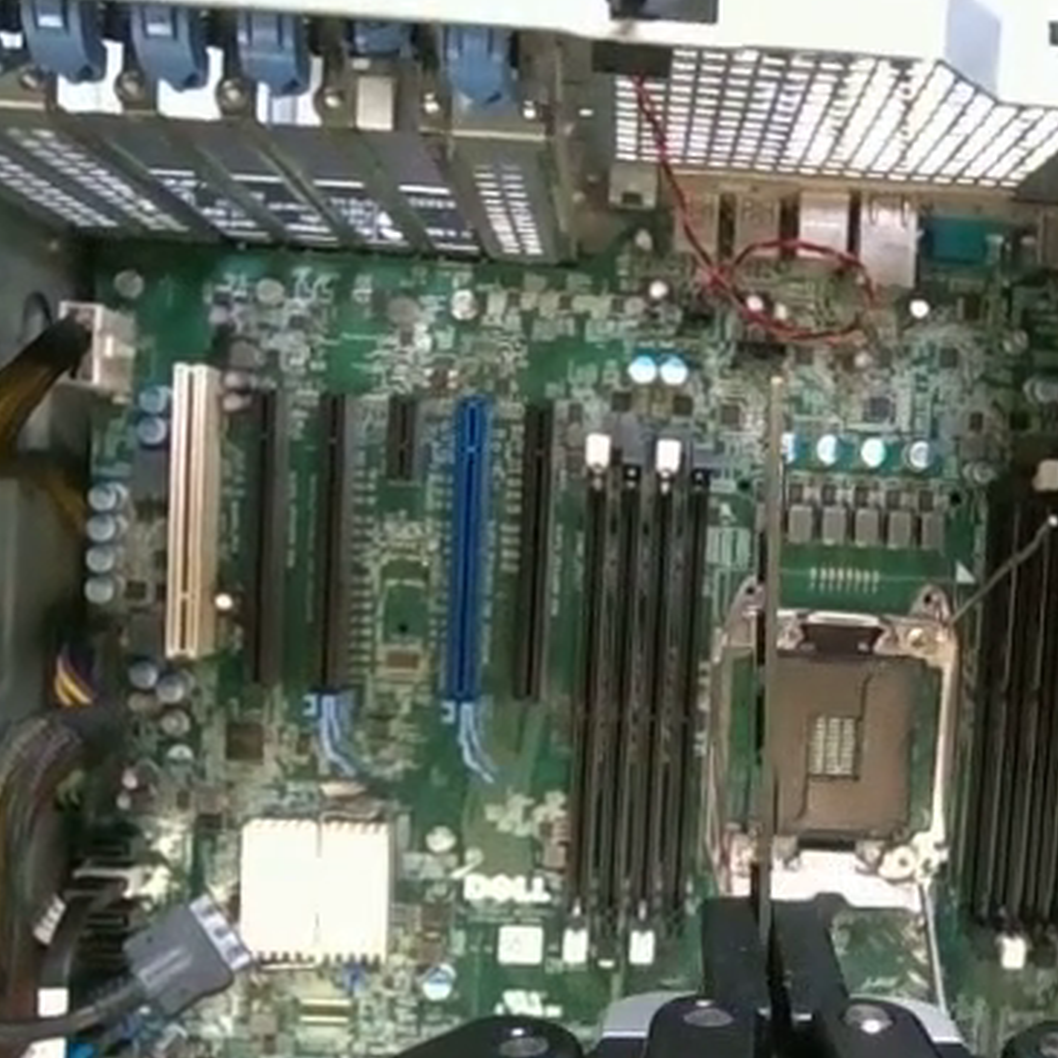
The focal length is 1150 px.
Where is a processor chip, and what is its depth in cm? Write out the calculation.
Position in the image: (842, 705)
Endpoints: (837, 841), (848, 658)
Size in pixels = √((848 - 837)² + (841 - 658)²) = 183 px
True size ≈ 5.9 cm
Distance from the camera = focal length · true size / size in pixels = 1150 · 5.9 / 183 = 37.1 cm
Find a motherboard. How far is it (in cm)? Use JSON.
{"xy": [444, 529], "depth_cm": 35.3}
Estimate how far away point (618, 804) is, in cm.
35.7
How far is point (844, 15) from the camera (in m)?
0.20
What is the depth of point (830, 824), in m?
0.36
